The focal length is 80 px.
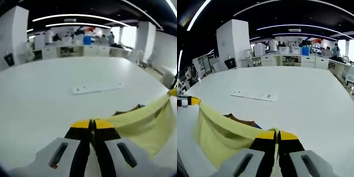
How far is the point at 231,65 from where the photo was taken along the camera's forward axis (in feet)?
8.022

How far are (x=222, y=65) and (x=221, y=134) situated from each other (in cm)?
194.5

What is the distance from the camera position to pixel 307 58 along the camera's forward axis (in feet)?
5.583

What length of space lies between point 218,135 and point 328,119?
1.285ft

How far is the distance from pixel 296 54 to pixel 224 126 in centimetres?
221.6

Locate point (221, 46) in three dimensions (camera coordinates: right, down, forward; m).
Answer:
(-1.802, -1.676, 2.415)

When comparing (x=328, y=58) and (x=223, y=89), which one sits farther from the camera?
(x=328, y=58)

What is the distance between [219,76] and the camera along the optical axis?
96.5cm

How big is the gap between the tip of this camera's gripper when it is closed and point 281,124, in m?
0.125

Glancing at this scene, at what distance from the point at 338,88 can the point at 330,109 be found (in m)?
0.250

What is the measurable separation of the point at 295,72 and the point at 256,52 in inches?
75.80

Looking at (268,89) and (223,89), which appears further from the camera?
(223,89)

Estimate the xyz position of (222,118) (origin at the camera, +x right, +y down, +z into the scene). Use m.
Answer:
(-0.104, 0.069, 0.155)

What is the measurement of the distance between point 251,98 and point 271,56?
1.996 m

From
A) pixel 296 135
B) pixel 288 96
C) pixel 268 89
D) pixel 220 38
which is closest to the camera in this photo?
pixel 296 135

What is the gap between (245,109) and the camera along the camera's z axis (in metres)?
0.322

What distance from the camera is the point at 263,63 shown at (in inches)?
89.20

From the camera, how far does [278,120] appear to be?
247mm

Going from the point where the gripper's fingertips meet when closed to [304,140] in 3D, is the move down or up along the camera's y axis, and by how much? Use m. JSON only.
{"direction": "down", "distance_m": 0.081}

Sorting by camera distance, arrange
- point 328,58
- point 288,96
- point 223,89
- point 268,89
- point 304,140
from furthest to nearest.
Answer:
point 328,58 → point 223,89 → point 268,89 → point 288,96 → point 304,140

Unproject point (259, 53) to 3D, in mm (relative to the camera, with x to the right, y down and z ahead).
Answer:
(-198, -1070, 2196)

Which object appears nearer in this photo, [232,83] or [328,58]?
[232,83]

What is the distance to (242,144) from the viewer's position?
0.161 meters

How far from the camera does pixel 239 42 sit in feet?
8.052

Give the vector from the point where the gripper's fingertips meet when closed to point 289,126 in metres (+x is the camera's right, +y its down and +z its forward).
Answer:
(0.046, 0.056, 0.097)

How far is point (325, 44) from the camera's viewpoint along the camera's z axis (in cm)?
371.2

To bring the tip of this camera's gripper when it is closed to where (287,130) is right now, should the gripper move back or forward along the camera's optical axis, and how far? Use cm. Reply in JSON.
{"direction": "forward", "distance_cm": 8.7}
